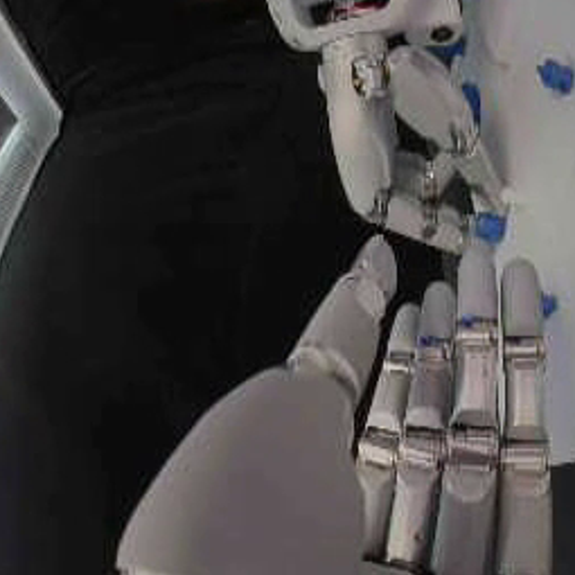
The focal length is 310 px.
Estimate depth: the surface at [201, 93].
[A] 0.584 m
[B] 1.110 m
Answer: [B]
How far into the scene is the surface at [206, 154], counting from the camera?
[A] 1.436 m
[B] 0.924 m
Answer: [B]
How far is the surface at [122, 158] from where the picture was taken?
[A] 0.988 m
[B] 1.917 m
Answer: [A]
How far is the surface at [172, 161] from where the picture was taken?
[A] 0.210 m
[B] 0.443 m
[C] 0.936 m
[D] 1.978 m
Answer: [C]
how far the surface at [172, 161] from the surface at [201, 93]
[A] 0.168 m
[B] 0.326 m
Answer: [B]
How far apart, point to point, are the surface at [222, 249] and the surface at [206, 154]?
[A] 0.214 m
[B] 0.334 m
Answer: [B]
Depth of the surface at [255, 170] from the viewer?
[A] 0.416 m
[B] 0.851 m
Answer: [B]
